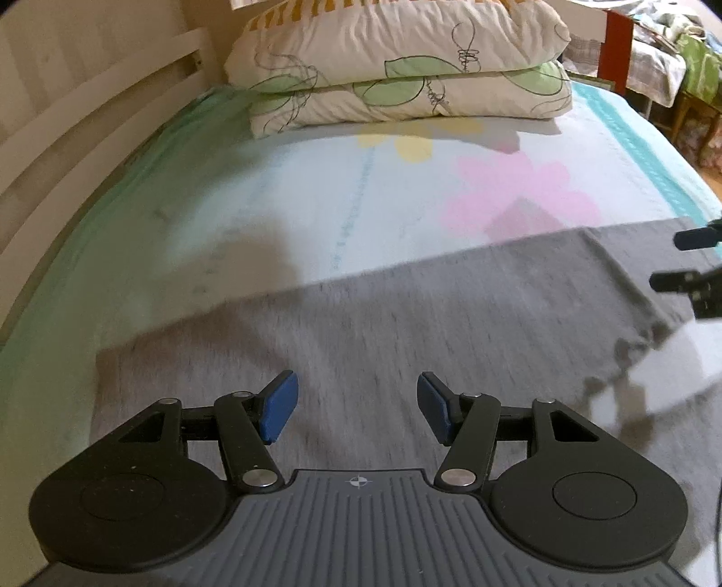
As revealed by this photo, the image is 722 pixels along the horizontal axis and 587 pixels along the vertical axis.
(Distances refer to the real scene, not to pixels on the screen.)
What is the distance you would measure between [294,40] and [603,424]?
614 mm

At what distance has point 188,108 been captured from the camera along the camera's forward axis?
0.71 meters

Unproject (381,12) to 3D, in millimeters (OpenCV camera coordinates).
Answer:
(36, -421, 354)

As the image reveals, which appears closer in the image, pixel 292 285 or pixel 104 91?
pixel 292 285

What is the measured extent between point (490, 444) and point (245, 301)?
300mm

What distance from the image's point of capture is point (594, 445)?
0.201ft

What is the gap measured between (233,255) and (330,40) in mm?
354

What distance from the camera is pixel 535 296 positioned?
290 millimetres

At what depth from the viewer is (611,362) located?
0.24m

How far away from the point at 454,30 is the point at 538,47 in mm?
130

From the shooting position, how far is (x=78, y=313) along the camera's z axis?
35.6cm

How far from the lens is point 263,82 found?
45.0 cm

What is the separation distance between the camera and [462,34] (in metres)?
0.35

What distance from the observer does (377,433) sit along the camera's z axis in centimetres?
23.7

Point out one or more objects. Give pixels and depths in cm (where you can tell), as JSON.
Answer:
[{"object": "white slatted bed rail", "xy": [89, 99]}, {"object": "grey knit cotton pants", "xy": [406, 325], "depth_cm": 29.0}]

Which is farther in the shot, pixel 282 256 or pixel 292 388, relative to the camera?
pixel 282 256

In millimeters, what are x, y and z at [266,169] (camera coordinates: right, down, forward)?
(-142, -210, 489)

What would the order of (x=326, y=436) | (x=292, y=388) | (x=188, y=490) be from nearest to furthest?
(x=188, y=490) < (x=292, y=388) < (x=326, y=436)
